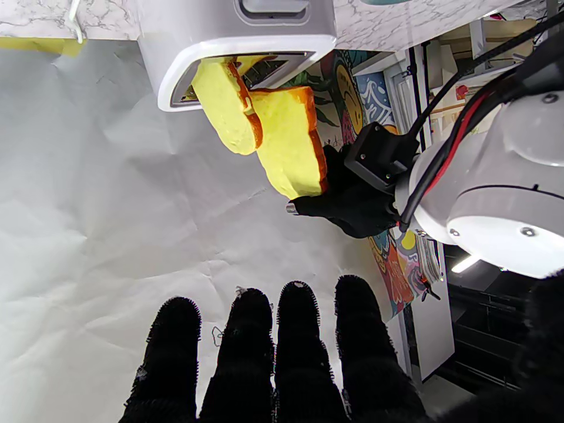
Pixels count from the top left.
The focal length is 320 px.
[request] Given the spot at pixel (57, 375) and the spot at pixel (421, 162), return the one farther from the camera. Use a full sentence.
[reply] Of the spot at pixel (57, 375) and the spot at pixel (421, 162), the one sitting further away is the spot at pixel (57, 375).
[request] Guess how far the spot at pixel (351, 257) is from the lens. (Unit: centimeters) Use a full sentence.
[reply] The spot at pixel (351, 257) appears at a camera distance of 113 centimeters.
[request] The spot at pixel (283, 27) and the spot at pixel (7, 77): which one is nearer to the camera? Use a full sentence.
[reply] Looking at the spot at pixel (283, 27) and the spot at pixel (7, 77), what sits nearer the lens is the spot at pixel (283, 27).
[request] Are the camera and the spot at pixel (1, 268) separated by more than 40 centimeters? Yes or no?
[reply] yes
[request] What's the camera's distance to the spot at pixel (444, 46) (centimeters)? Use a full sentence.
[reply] The depth of the spot at pixel (444, 46) is 244 centimeters.
